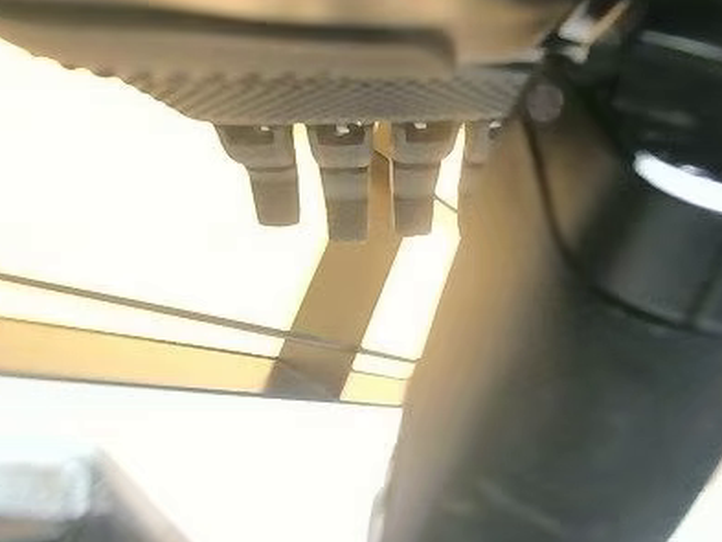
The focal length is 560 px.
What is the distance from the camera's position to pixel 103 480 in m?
0.36

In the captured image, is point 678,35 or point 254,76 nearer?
point 678,35

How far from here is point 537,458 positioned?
0.06 meters

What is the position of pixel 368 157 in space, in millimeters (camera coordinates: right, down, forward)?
(2, -27, 137)

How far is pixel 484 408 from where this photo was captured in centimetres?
6.4

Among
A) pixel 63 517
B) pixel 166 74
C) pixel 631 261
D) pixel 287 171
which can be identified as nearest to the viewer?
pixel 631 261

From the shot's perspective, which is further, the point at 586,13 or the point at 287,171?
the point at 287,171

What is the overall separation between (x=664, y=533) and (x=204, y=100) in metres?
0.08

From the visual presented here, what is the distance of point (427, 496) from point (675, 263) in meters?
0.05

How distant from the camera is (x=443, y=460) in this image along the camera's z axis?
0.233 feet

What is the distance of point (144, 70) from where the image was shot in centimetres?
6.8

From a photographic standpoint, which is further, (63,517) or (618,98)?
(63,517)

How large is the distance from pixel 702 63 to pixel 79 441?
0.42 metres

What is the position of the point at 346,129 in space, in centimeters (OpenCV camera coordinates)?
(-0.3, -3.0, 12.1)

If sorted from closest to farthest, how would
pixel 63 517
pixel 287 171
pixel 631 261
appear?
pixel 631 261
pixel 287 171
pixel 63 517

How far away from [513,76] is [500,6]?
1.5cm

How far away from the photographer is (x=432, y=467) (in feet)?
0.24

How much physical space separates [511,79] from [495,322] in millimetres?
31

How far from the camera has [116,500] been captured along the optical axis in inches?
13.59

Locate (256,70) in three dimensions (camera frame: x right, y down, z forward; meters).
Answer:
(-0.012, -0.023, 0.067)

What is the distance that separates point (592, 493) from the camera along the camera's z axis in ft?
0.20

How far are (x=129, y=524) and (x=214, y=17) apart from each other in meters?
0.34

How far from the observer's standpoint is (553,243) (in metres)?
0.05
